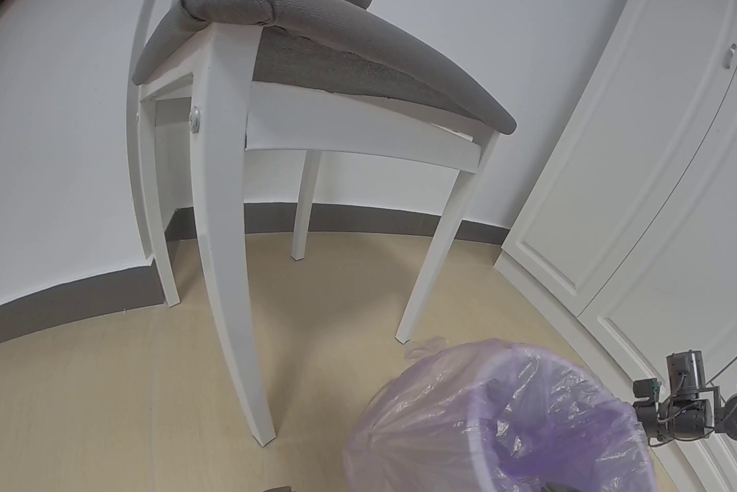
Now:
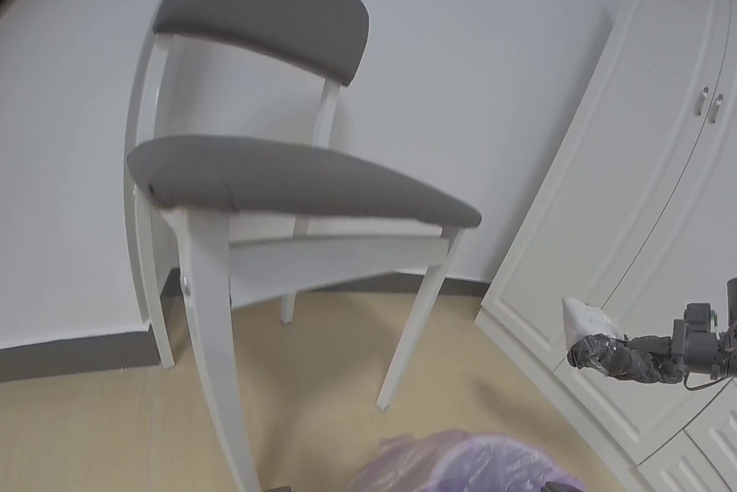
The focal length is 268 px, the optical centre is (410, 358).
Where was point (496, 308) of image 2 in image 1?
[517, 251]
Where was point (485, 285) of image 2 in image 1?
[505, 229]
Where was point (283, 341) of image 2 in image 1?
[295, 277]
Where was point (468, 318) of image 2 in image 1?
[487, 263]
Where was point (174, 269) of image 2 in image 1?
[179, 211]
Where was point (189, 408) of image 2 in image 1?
[195, 344]
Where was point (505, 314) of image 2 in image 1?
[527, 258]
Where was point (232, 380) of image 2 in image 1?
[239, 254]
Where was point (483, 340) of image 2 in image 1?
[504, 285]
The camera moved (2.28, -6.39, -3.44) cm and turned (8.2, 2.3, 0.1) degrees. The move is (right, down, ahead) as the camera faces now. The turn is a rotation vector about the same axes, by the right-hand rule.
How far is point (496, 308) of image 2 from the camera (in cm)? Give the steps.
Same point in image 1: (517, 251)
Lens distortion: too large to triangulate
Depth ≈ 98.9 cm
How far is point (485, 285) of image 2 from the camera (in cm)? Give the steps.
Same point in image 1: (505, 229)
Lens distortion: too large to triangulate
Depth ≈ 131.5 cm
